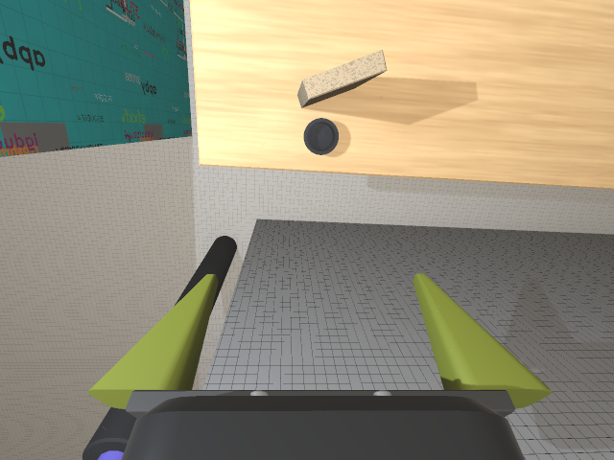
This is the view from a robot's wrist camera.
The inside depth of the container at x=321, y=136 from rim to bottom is 1.3 cm.
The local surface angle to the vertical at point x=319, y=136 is 90 deg.
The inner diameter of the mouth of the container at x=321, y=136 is 2.7 cm.
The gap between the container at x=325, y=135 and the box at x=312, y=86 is 1.4 cm.
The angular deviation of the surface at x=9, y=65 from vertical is 0 deg.
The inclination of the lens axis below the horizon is 70 deg.
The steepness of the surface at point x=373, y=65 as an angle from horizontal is 0 deg.
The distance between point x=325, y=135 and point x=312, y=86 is 10.2 cm.
